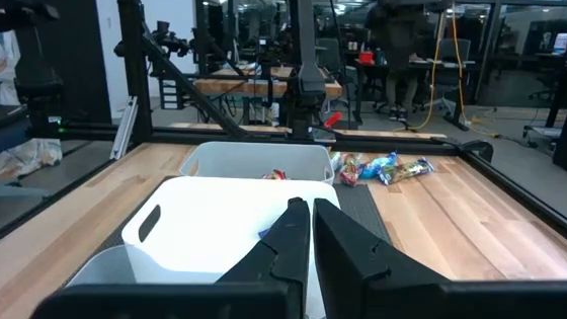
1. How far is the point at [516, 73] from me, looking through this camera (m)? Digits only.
4.40
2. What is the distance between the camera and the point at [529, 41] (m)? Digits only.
4.14
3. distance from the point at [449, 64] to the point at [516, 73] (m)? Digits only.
1.19
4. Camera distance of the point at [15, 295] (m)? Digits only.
0.32
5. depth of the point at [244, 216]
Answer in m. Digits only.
0.40
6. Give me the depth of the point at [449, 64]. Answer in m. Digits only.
4.02
